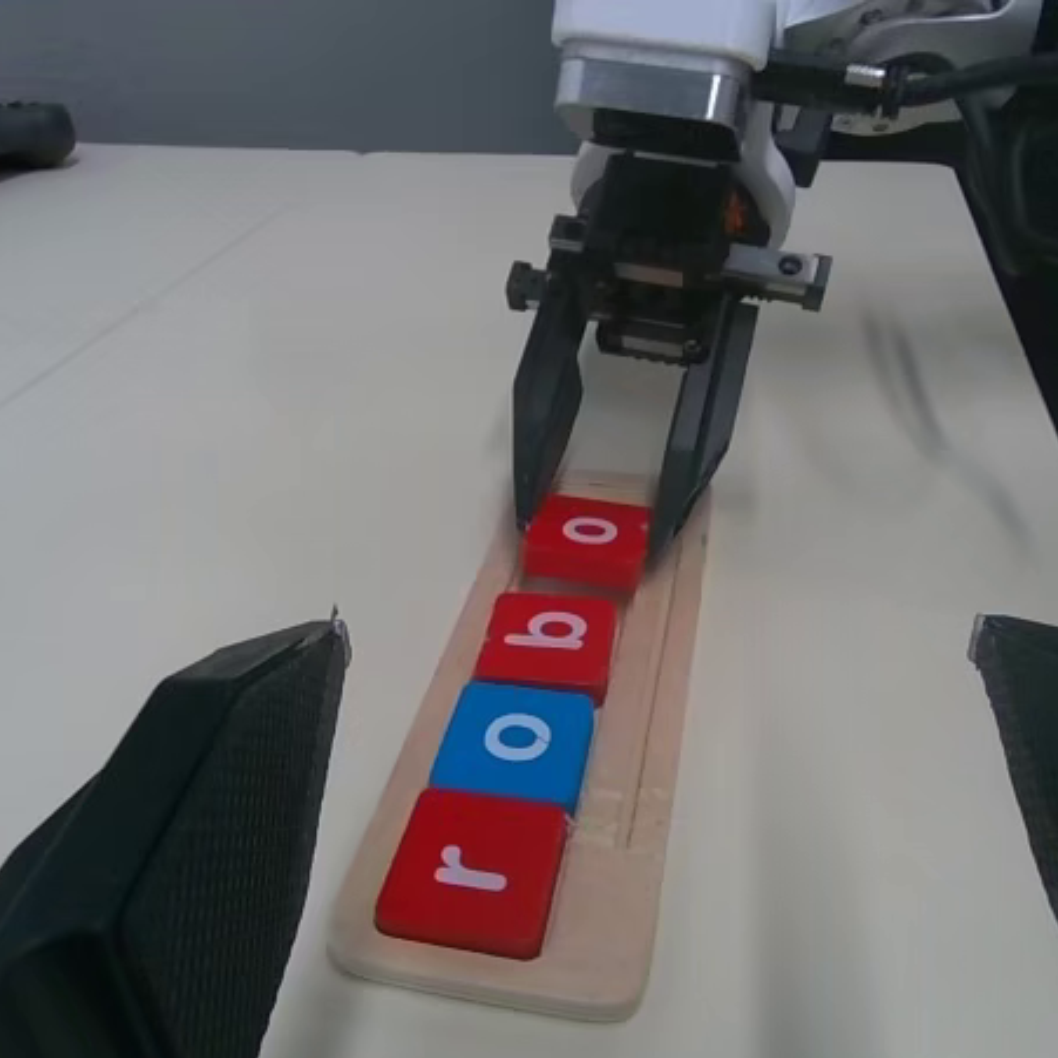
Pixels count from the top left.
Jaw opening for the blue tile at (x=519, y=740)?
That'd be about 3.0 centimeters.
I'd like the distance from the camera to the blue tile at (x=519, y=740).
Somewhere near 19.9 centimeters.
